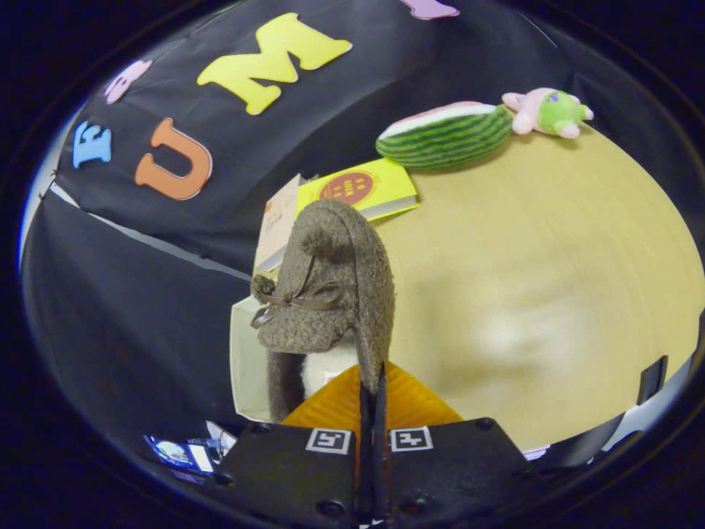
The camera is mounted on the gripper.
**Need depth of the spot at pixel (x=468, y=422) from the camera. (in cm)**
5.9 cm or so.

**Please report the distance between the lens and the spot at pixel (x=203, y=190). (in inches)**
About 26.3 in.

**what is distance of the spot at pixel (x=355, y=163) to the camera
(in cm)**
About 66.4 cm from the camera.

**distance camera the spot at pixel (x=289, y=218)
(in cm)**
55.5 cm or so.

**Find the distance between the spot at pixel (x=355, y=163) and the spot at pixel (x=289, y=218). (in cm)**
Just about 29.0 cm.

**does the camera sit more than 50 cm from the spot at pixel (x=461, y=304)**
Nope

